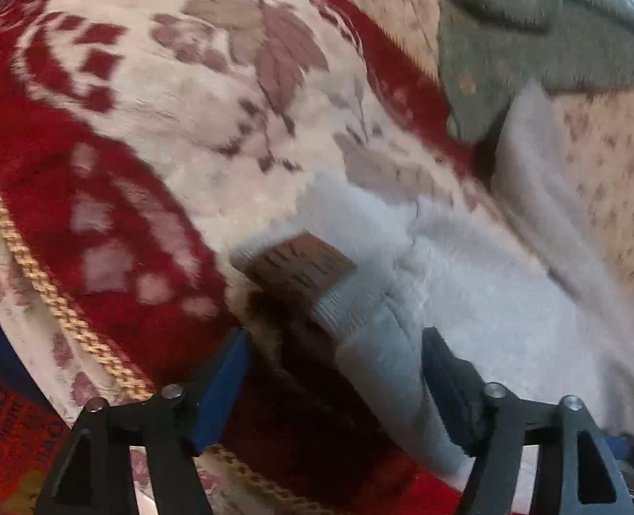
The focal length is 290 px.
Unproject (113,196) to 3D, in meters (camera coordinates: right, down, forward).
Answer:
(-0.105, -0.031, 0.121)

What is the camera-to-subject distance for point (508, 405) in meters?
0.062

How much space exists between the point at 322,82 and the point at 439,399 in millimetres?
279

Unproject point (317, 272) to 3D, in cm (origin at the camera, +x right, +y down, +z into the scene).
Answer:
(0.0, 0.6, 12.3)

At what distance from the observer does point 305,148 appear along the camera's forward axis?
234mm

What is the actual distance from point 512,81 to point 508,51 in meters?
0.054

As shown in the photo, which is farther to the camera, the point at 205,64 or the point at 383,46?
the point at 383,46

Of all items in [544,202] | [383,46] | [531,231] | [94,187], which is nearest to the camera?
[94,187]

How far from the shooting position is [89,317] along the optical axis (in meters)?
0.107

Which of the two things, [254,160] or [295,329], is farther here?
[254,160]

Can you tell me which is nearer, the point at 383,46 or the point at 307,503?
the point at 307,503

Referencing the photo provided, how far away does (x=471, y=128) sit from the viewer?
354 millimetres

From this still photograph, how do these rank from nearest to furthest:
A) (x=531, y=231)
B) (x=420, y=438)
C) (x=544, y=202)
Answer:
(x=420, y=438)
(x=544, y=202)
(x=531, y=231)

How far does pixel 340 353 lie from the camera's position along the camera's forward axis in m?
0.102

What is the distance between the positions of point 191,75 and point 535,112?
42.4cm

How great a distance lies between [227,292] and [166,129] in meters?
0.100

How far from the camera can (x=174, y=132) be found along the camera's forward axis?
5.68 inches

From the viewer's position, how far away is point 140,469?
0.100 m

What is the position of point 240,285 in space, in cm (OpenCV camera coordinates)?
(-4.2, 1.5, 15.6)

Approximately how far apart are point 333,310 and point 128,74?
17.1cm

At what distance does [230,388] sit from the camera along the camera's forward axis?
92mm

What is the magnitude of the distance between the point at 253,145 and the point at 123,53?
11.7cm

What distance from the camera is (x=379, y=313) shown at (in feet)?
0.358
